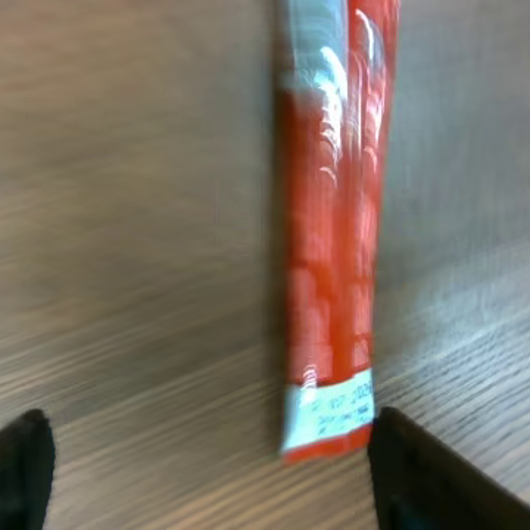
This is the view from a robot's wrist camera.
measured fingertip distance to the red pouch	9.1 centimeters
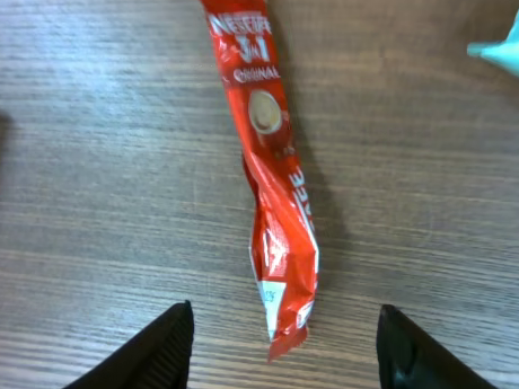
measured fingertip distance to the red packet located at (283, 246)	3.5 centimeters
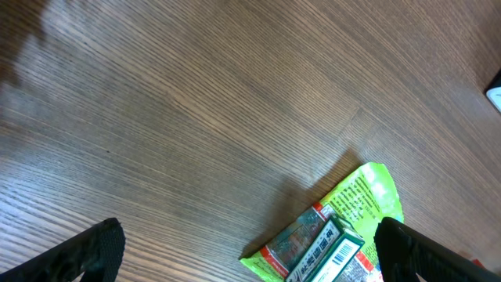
measured fingertip distance to the green packet located at (362, 200)	21.4 centimeters
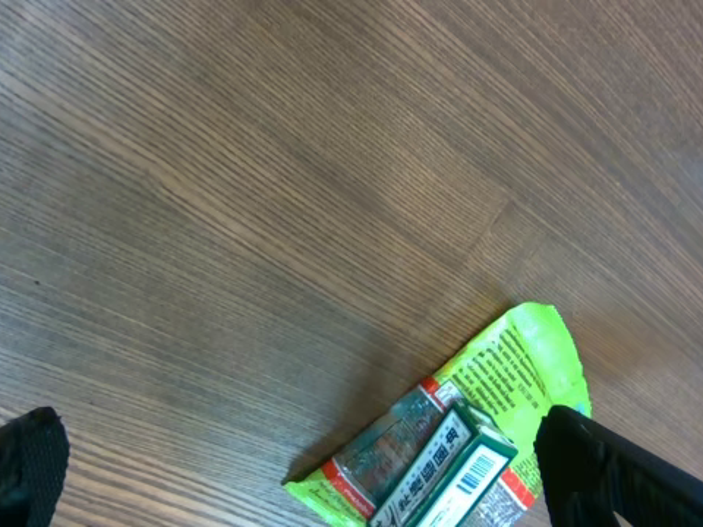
measured fingertip distance to the green snack packet located at (513, 372)	22.2 centimeters
